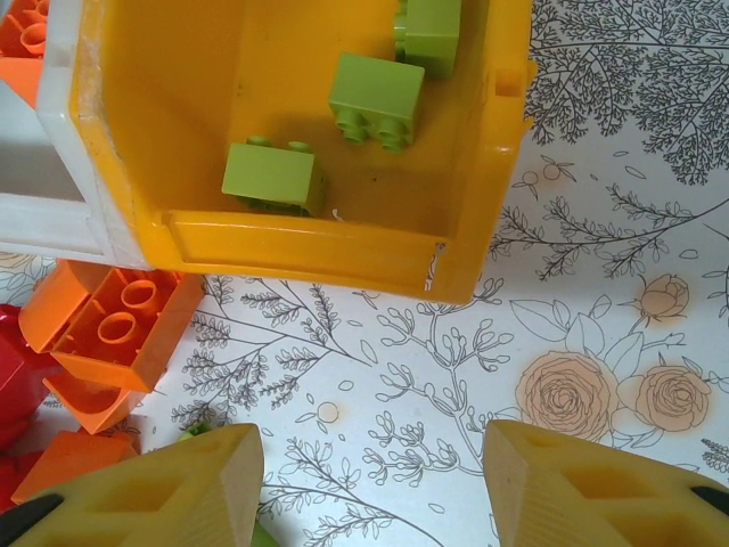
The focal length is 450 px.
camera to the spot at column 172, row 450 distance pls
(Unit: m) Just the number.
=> 0.08
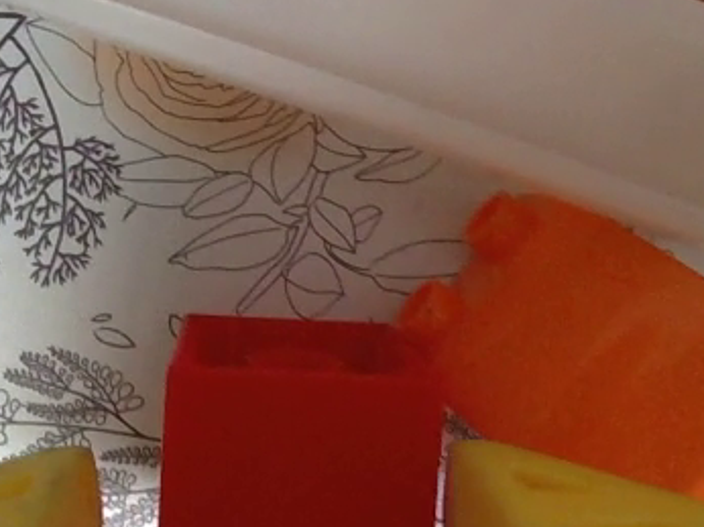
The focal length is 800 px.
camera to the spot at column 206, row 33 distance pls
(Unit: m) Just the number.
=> 0.08
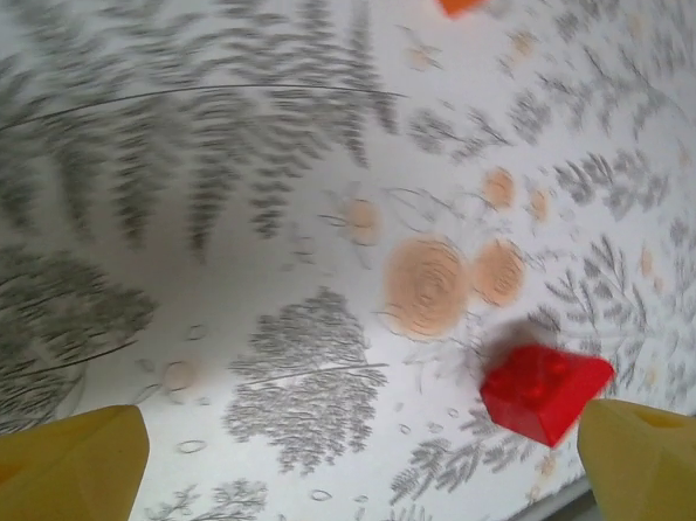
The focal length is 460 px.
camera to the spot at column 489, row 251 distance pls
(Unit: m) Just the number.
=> 0.20
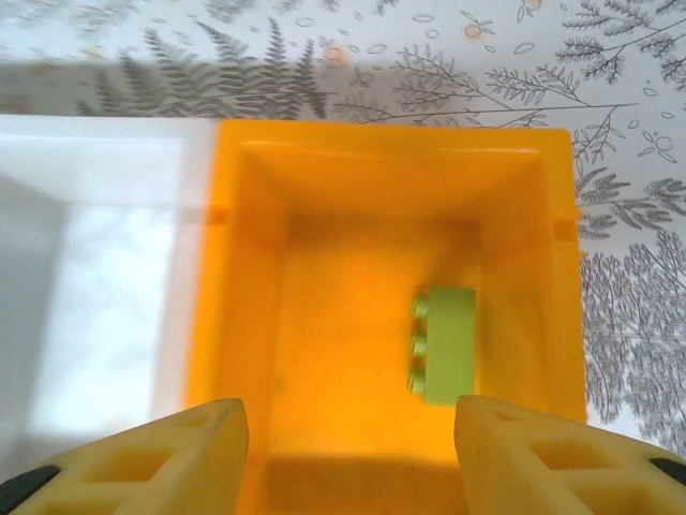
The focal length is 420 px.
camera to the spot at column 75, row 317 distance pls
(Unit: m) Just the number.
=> 0.21
